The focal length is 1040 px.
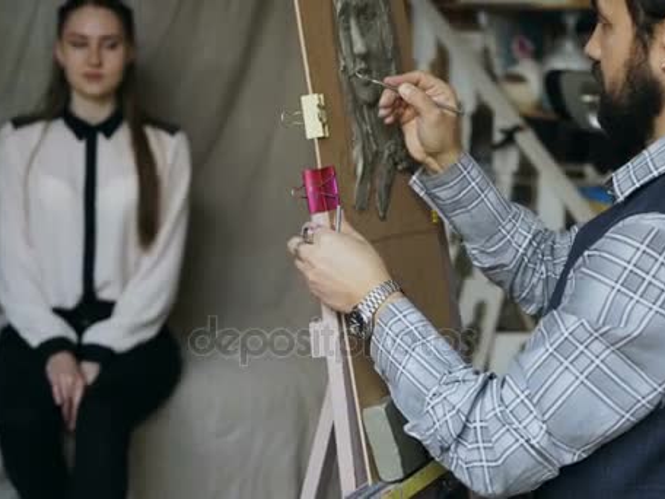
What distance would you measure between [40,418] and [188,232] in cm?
64

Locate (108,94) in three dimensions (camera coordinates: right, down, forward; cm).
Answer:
(-44, -31, 207)

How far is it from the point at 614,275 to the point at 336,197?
37 centimetres

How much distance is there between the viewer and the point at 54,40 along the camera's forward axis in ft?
7.39

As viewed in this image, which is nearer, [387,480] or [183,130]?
[387,480]

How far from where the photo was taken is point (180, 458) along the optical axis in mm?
2031

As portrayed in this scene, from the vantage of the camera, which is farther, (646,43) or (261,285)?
(261,285)

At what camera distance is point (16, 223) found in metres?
2.02

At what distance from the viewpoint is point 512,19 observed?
278 cm

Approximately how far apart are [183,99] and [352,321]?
130cm

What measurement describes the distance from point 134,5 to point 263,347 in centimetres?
80

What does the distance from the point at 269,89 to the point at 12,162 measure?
24.7 inches

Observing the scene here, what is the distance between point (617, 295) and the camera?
3.10 feet

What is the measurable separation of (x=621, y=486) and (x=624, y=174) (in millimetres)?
310

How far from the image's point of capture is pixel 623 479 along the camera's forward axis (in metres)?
1.02

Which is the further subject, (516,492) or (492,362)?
(492,362)

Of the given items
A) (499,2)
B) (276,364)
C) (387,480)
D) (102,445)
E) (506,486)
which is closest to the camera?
(506,486)

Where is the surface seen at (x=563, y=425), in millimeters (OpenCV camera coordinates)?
(213, 162, 961)

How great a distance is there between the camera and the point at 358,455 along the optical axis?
3.94 feet

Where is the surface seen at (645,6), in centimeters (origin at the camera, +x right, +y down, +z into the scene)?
(30, -23, 100)

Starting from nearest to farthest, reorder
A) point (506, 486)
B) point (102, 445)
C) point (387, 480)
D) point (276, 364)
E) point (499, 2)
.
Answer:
point (506, 486), point (387, 480), point (102, 445), point (276, 364), point (499, 2)

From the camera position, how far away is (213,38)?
2.33 m

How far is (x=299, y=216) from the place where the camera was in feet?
8.00
